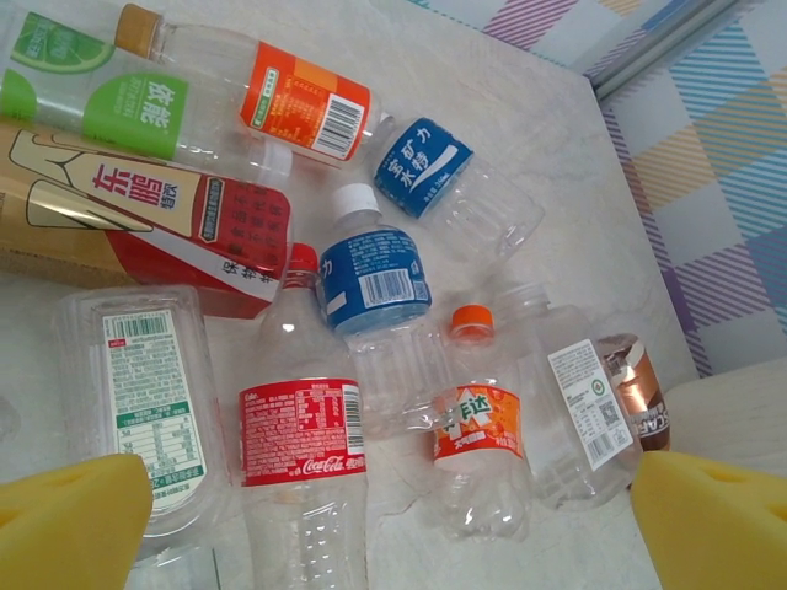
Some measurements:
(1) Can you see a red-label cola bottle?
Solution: Yes.
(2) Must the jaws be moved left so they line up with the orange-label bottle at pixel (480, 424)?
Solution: No.
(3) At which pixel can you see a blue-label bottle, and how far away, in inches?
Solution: (375, 277), 10.8 inches
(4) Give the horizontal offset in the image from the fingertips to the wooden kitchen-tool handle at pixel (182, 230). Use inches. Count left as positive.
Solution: Not in view.
